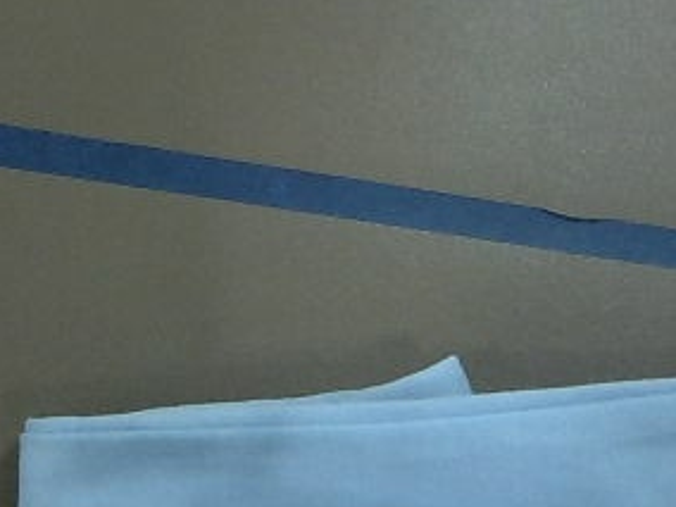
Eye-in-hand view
Q1. what is distance of the spot at <217, 286> to the camera
[millimetres]
A1. 237

Q2. Which of these two is further from the camera: the spot at <158, 443>, the spot at <482, 117>?
A2. spot at <482, 117>

Q3. What depth does the camera see the spot at <89, 379> at, in millimetres?
A3. 225

Q4. How far from the camera would you say the spot at <27, 432> is, in millimetres?
A4. 219

Q5. How far from the camera would you say the spot at <674, 48> is, in millimetres?
A5. 283

Q6. How far away does the spot at <339, 184> sit from the point where this was shot, in millimetres?
A6. 251

